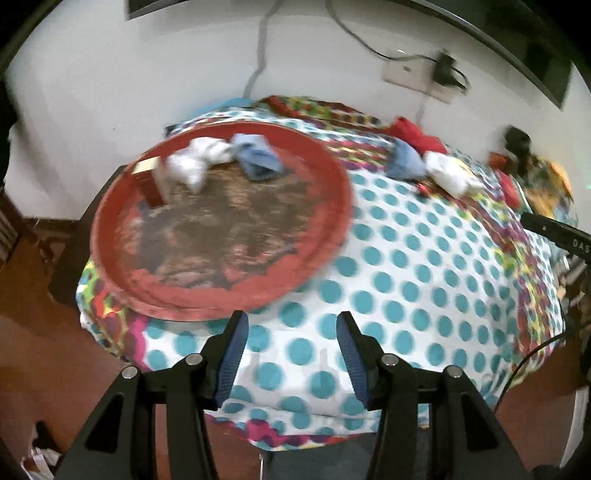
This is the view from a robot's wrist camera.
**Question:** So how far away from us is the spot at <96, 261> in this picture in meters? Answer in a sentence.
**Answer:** That's 0.171 m.

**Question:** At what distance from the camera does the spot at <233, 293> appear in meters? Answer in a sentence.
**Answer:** The depth is 0.205 m.

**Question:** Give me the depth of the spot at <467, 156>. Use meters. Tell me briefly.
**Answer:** Maybe 0.413 m.

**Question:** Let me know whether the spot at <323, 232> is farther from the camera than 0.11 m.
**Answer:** yes

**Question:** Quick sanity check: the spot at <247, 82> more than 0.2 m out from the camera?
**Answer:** yes

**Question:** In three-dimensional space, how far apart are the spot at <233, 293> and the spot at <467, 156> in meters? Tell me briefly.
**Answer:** Approximately 0.621 m.

